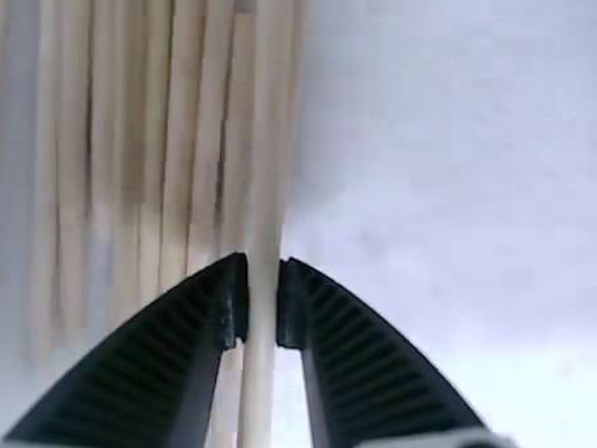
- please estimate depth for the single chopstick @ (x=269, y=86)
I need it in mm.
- 119 millimetres.
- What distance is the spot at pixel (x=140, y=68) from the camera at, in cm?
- 12.1 centimetres.
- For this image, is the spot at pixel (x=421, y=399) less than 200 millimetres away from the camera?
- Yes.
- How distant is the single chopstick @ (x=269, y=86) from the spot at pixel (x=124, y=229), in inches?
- 1.8 inches.
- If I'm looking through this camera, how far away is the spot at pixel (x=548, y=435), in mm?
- 152 millimetres.
